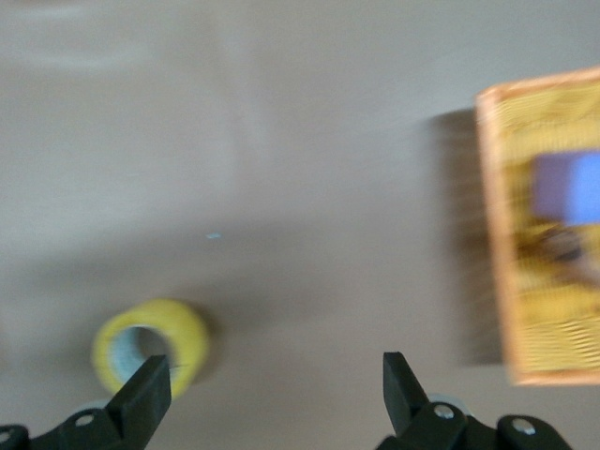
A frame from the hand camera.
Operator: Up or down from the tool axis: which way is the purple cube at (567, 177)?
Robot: up
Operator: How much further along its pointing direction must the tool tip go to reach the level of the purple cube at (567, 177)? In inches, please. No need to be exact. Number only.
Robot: 7
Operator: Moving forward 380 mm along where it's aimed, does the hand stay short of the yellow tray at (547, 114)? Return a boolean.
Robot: false
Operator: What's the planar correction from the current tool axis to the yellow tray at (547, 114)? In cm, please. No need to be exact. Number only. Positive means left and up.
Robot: (-25, 15)
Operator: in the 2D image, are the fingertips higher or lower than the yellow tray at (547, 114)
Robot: lower
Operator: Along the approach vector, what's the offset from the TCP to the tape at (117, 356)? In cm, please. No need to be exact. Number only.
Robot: 24
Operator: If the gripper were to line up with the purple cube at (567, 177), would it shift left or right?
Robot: right
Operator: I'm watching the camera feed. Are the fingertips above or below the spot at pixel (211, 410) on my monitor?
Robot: above
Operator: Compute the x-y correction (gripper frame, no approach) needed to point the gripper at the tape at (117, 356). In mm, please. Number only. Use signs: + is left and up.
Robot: (202, -121)
